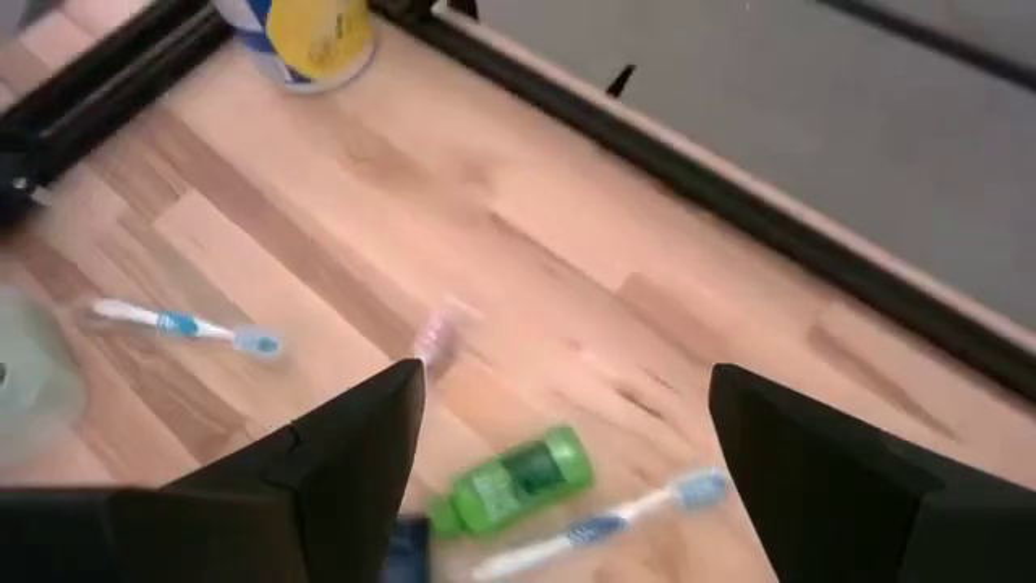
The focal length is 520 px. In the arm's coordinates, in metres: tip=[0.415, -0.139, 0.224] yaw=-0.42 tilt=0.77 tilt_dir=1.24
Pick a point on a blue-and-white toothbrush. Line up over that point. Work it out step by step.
Blue-and-white toothbrush: pixel (250, 339)
Going straight down, the gripper lands at: (567, 470)
Error right in the picture ≈ -0.217 m
Error up in the picture ≈ 0.088 m
Picture right, in the arm's axes = (cos(yaw), sin(yaw)) = (cos(-0.42), sin(-0.42)) = (0.913, -0.408)
Picture up, in the arm's axes = (-sin(yaw), cos(yaw)) = (0.408, 0.913)
Move = error right · picture right + error up · picture up = -0.217 · (0.913, -0.408) + 0.088 · (0.408, 0.913) = (-0.162, 0.169) m
Target = tip + move = (0.415, -0.139) + (-0.162, 0.169) = (0.253, 0.030) m
Distance to move = √((-0.162)² + 0.169²) = 0.234 m
Lined up to begin with (within 0.02 m)? 0.234 ≥ 0.02, so no
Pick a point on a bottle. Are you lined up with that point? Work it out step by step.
Bottle: pixel (541, 470)
Going straight down, the gripper lands at: (567, 470)
Error right in the picture ≈ -0.015 m
Error up in the picture ≈ 0.000 m
Picture right, in the arm's axes = (cos(yaw), sin(yaw)) = (cos(-0.42), sin(-0.42)) = (0.913, -0.408)
Picture up, in the arm's axes = (-sin(yaw), cos(yaw)) = (0.408, 0.913)
Move = error right · picture right + error up · picture up = -0.015 · (0.913, -0.408) + 0.000 · (0.408, 0.913) = (-0.014, 0.006) m
Target = tip + move = (0.415, -0.139) + (-0.014, 0.006) = (0.401, -0.133) m
Distance to move = √((-0.014)² + 0.006²) = 0.015 m
Lined up (within 0.02 m)? 0.015 < 0.02, so yes
